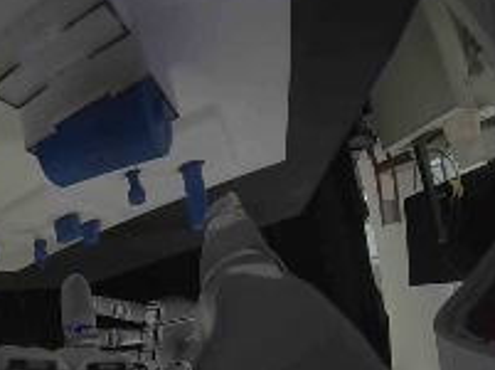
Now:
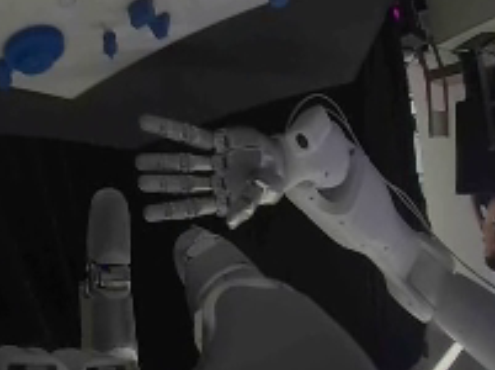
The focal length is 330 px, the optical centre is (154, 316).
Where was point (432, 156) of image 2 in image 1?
[385, 243]
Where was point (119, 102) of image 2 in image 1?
[64, 266]
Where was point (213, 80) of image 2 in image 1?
[156, 240]
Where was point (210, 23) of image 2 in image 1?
[144, 213]
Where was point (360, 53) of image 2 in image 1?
[303, 199]
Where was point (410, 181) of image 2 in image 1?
[364, 281]
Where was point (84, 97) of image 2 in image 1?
[29, 269]
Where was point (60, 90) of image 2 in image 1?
[2, 269]
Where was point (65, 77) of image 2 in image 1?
[4, 262]
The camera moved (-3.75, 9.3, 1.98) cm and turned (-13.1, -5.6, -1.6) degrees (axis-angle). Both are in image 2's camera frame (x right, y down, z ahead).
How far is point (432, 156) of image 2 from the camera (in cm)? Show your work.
In image 1: (385, 243)
Lens distortion: too large to triangulate
Depth ≈ 193.0 cm
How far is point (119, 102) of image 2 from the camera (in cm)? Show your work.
In image 1: (64, 266)
Lens distortion: too large to triangulate
Depth ≈ 50.9 cm
